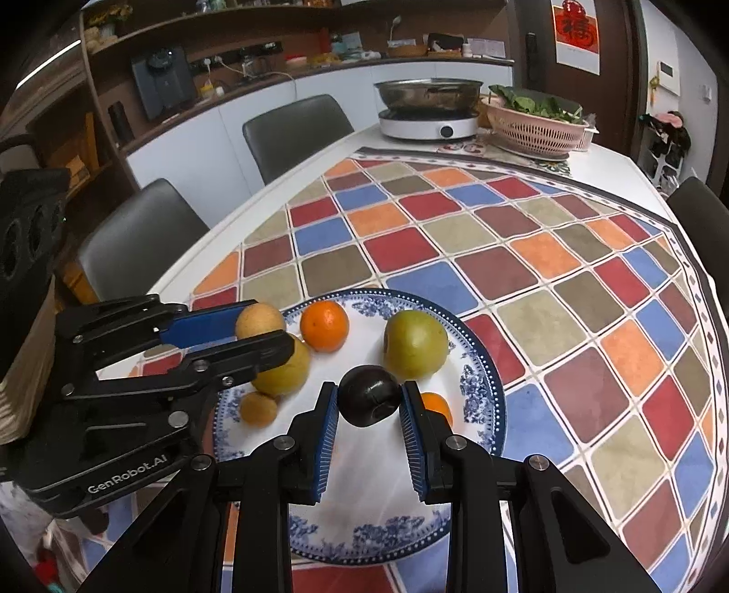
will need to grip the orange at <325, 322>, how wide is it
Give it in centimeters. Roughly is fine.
From the image, the width of the orange at <325, 322> is estimated at 4 cm.
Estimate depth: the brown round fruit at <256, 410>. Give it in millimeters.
Looking through the camera, the brown round fruit at <256, 410> is about 183 mm away.
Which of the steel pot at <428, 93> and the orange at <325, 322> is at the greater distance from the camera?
Between the steel pot at <428, 93> and the orange at <325, 322>, the object deeper in the scene is the steel pot.
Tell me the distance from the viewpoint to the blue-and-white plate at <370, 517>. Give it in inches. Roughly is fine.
The blue-and-white plate at <370, 517> sits 6 in from the camera.
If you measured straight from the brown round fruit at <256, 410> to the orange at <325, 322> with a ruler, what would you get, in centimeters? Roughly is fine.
The distance separating the brown round fruit at <256, 410> and the orange at <325, 322> is roughly 8 cm.
